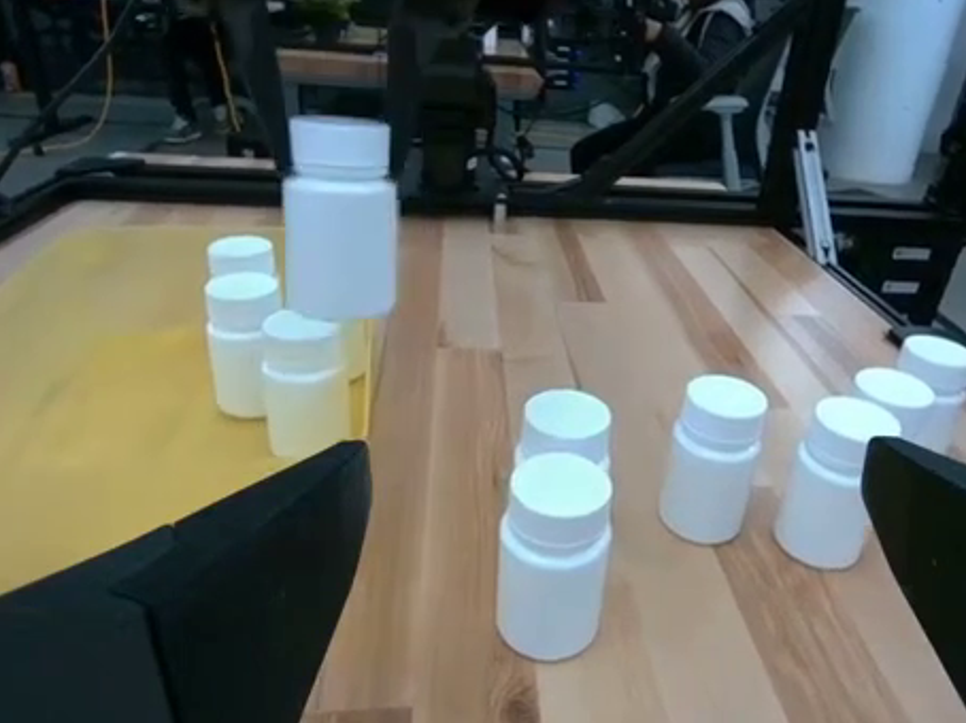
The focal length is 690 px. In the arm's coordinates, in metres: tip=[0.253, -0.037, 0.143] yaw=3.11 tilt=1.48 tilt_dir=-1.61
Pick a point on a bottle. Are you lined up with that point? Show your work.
Bottle: at (720, 426)
Where the gripper would land if lowered vertically: below the image
Error right in the image ~ 0.063 m
Error up in the image ~ 0.160 m
Image right, in the arm's axes = (cos(yaw), sin(yaw)) = (cos(3.11), sin(3.11)) = (-1.000, 0.032)
Image up, in the arm's axes = (-sin(yaw), cos(yaw)) = (-0.032, -1.000)
Move = error right * image right + error up * image up = 0.063 * (-1.000, 0.032) + 0.160 * (-0.032, -1.000) = (-0.068, -0.158) m
Target = tip + move = (0.253, -0.037) + (-0.068, -0.158) = (0.185, -0.195) m
Distance to move = sqrt((-0.068)**2 + (-0.158)**2) = 0.172 m
Lined up (within 0.02 m)? 0.172 >= 0.02, so no
